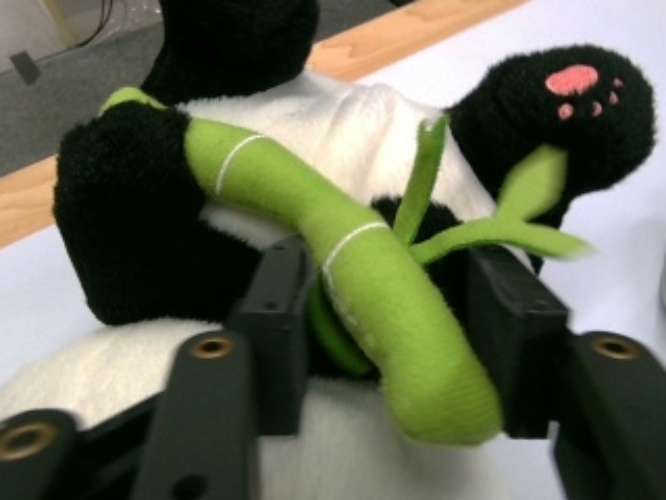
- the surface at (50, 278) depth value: 8.4 in
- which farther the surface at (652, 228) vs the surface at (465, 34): the surface at (465, 34)
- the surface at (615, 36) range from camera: 12.5 in
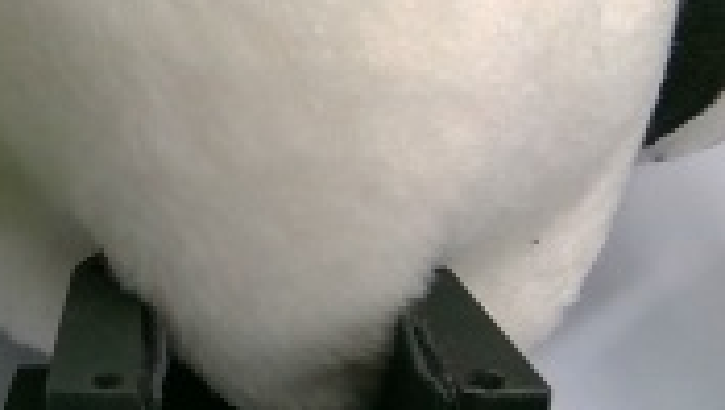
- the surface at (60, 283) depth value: 4.0 in
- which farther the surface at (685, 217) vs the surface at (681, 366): the surface at (685, 217)
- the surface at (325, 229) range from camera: 3.3 in
